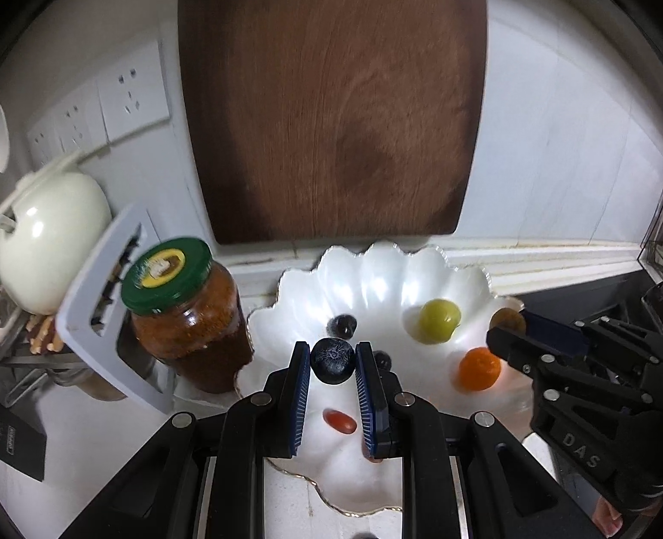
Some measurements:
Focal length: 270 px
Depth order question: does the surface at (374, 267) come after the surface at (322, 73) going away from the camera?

yep

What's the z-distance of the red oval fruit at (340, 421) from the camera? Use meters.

~0.203 meters

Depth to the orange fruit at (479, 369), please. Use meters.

~0.211 meters

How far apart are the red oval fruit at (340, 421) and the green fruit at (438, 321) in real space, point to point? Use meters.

~0.139 meters

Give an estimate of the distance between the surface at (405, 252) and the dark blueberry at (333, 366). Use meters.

~0.244 meters

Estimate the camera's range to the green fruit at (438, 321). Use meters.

~0.253 meters

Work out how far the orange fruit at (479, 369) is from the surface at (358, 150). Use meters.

~0.232 meters

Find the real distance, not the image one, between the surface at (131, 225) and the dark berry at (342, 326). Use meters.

~0.249 meters

